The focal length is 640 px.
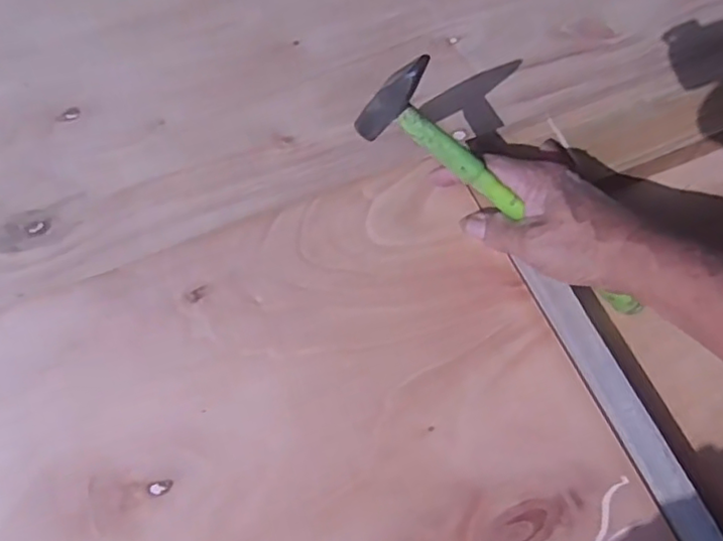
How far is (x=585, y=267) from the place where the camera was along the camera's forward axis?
39.4cm

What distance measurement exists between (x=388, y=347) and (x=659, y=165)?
266 mm

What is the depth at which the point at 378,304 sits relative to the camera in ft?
1.450

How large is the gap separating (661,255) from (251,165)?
329 mm

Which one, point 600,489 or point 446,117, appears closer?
point 600,489

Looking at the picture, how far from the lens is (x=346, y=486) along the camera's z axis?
39.1cm

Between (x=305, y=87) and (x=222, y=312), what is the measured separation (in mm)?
255

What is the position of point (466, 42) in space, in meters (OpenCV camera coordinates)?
(0.099, -0.216, 0.605)

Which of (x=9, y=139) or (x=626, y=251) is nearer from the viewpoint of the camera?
(x=626, y=251)

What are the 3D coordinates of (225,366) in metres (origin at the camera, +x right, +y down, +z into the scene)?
(-0.090, 0.064, 0.426)

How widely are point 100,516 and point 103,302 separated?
0.475 feet

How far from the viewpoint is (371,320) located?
1.434 feet

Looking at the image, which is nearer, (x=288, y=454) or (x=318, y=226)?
(x=288, y=454)

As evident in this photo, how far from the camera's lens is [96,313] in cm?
45.1

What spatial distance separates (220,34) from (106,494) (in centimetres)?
45.1

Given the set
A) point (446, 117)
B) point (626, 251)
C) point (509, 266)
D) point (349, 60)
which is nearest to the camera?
point (626, 251)

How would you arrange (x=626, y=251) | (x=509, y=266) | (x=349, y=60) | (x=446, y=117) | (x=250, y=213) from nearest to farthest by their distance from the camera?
(x=626, y=251) < (x=509, y=266) < (x=250, y=213) < (x=446, y=117) < (x=349, y=60)

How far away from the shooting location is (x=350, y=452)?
400 mm

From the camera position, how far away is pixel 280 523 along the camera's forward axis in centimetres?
38.2

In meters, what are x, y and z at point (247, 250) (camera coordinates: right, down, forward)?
(-0.083, -0.015, 0.467)

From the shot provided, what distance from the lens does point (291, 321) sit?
0.440m

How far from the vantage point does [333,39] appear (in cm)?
62.9

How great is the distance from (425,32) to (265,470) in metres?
0.436
